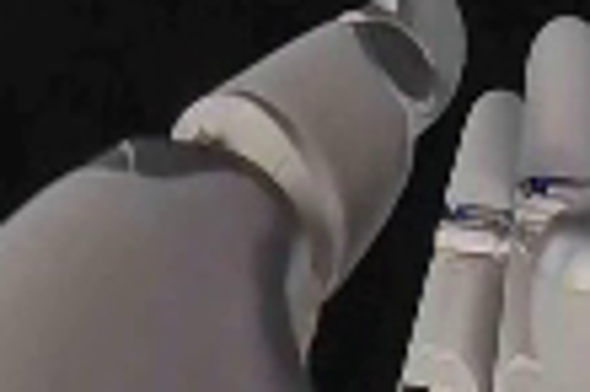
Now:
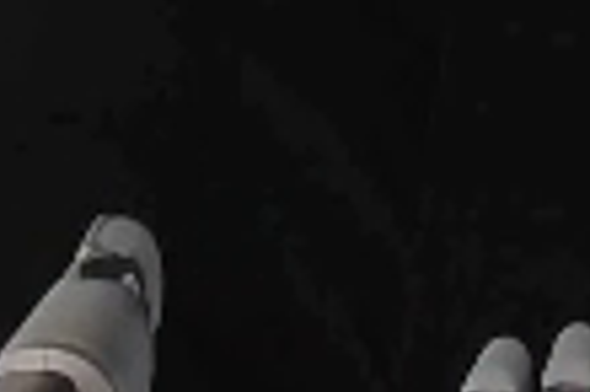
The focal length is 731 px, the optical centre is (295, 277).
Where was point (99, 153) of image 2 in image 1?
out of view
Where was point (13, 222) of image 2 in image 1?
out of view
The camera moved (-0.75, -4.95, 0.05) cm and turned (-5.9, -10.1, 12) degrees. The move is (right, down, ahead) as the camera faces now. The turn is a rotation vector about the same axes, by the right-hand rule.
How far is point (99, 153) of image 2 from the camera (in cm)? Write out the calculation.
Same point in image 1: out of view, so can't triangulate
Depth ~ 69.2 cm
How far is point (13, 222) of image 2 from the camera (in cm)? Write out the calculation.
Same point in image 1: out of view, so can't triangulate
Depth ~ 73.2 cm
